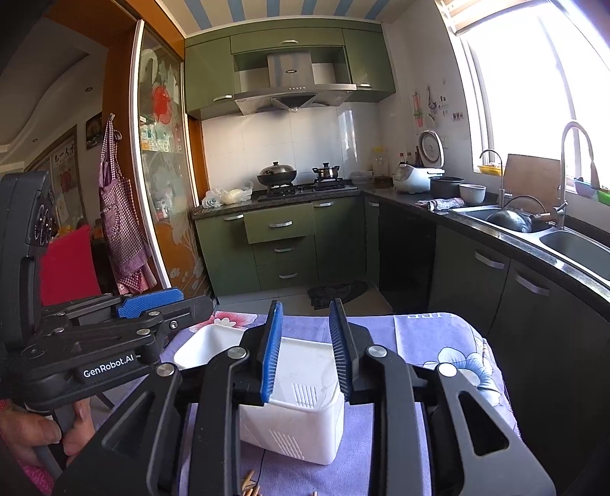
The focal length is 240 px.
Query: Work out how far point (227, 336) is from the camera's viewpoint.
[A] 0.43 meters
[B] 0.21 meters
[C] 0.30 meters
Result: B
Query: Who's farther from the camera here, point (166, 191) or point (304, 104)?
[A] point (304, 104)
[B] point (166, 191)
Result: A
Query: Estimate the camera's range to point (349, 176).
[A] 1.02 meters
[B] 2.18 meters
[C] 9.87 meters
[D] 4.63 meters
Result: B
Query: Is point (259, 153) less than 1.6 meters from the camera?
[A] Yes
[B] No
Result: B
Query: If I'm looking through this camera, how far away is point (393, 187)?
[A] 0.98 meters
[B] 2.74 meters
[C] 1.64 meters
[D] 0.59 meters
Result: C
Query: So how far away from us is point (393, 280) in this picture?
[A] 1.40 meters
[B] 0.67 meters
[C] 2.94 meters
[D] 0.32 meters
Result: A
